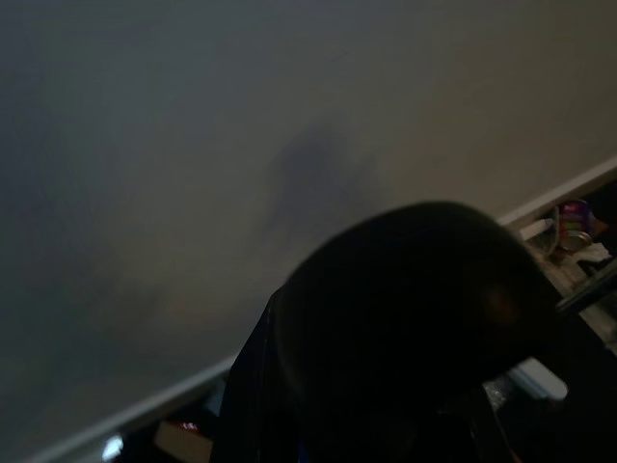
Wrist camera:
How far does the point at <374, 34> lie from the point of view of this shot? Roughly is fine.
280 millimeters from the camera.
does the point at <52, 98> sit closer to the lens than the point at <213, 156> does
True or false?
True.
Checking: how far is the point at <395, 151> from my camera right now? Roughly is fine.
Close to 395 millimeters.
Based on this photo, what's the distance between the point at <434, 53> and the point at <213, 156>? Roughly is fine.
196 millimeters or so.
Compute the depth of the point at <434, 53> in camera coordinates. Roughly is fine.
About 320 millimeters from the camera.
For this image, determine the depth of the point at <530, 16>. Roughly is fine.
Looks like 338 millimeters.
How long would a straight line from the point at <530, 16> to the point at <52, 98> be? Roughly is fine.
My estimate is 370 millimeters.
What's the camera depth reading for the point at <359, 121>? Roughly is fine.
Close to 340 millimeters.
